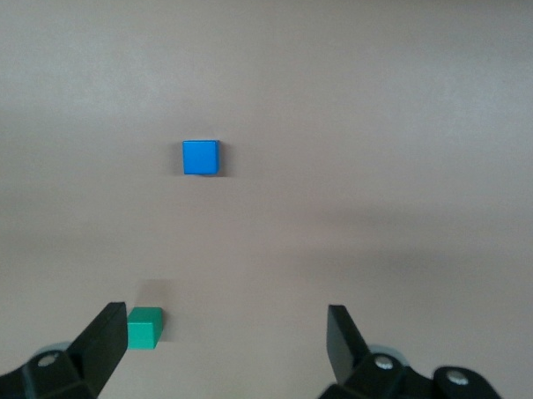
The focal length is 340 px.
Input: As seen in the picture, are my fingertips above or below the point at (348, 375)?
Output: Above
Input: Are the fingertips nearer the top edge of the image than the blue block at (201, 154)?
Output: No
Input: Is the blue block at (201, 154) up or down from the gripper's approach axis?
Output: Up
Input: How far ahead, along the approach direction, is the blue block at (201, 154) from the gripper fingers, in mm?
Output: Approx. 352 millimetres
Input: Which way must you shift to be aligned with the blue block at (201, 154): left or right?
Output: Left
